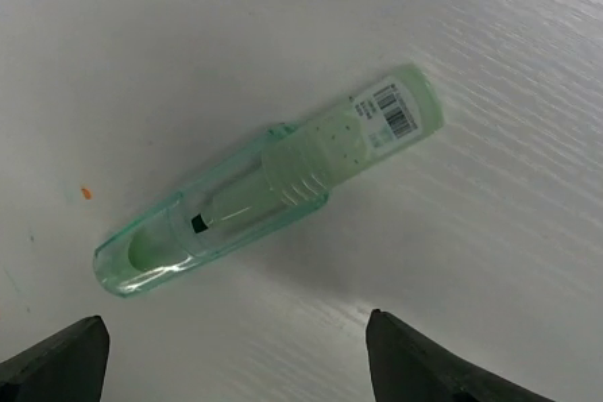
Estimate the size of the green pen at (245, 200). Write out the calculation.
Real span ≈ 12.2 cm
Edge pixels: (110, 290), (426, 81)
Span in the image = √((426 - 110)² + (290 - 81)²) = 379 px
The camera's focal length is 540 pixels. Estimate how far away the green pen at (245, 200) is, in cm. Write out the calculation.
Distance = focal length × real span / span in the image = 540 × 12.2 / 379 = 17.4 cm
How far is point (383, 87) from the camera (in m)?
0.144
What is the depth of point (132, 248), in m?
0.179
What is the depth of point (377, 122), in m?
0.147
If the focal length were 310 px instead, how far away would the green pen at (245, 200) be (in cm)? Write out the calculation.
Distance = focal length × real span / span in the image = 310 × 12.2 / 379 = 10.0 cm
